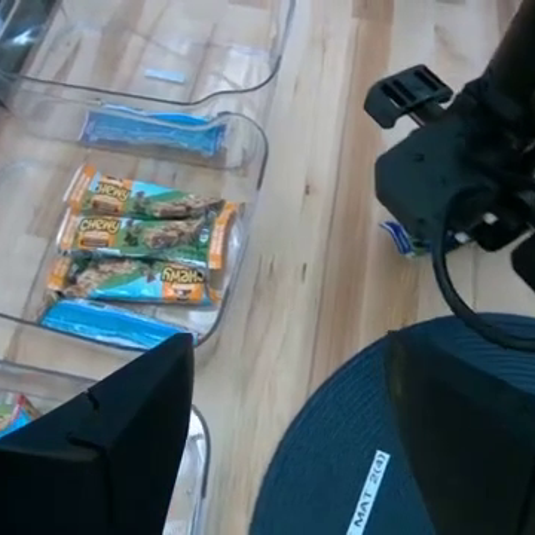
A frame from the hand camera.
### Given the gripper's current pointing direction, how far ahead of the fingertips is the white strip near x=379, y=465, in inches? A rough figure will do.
7 inches.

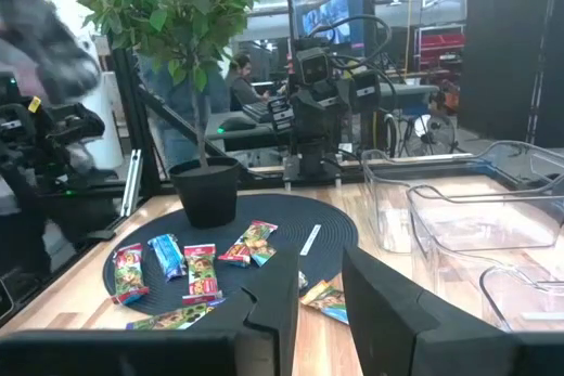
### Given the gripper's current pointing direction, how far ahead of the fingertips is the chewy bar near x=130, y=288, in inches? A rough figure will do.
10 inches.

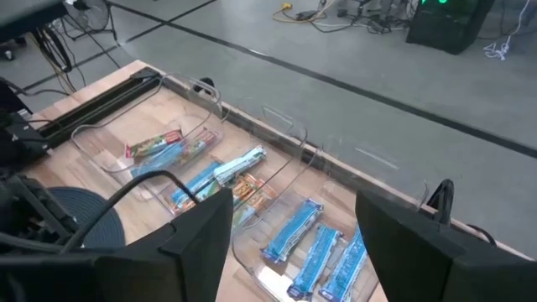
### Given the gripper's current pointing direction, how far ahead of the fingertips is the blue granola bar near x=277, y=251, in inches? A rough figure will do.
10 inches.

